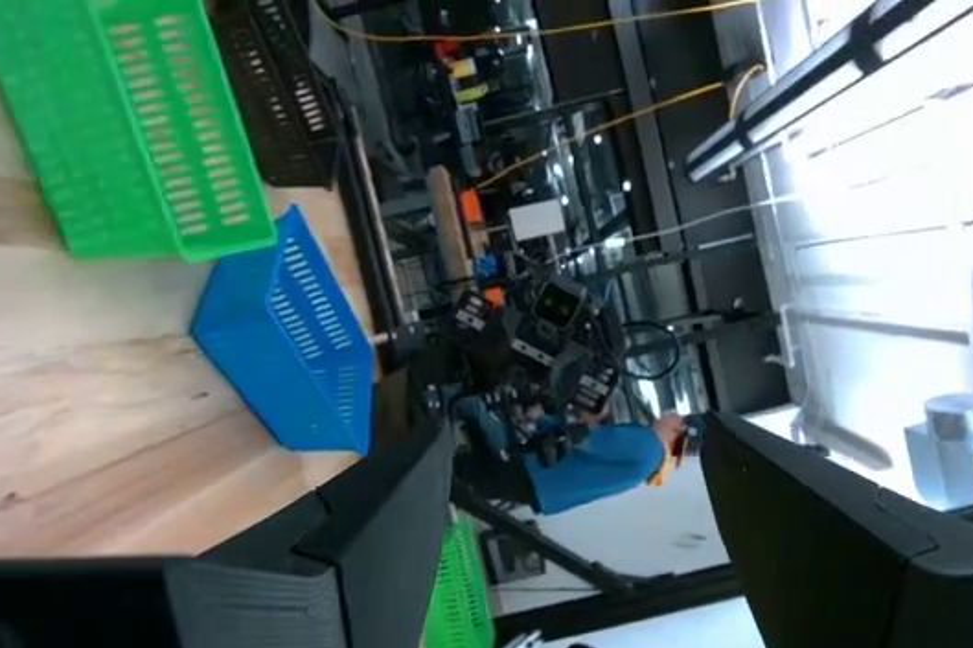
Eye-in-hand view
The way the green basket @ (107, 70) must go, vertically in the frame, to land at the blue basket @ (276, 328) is down.
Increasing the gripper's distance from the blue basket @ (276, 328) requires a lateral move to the right.
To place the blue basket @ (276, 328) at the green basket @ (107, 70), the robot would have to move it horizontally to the left in the image.
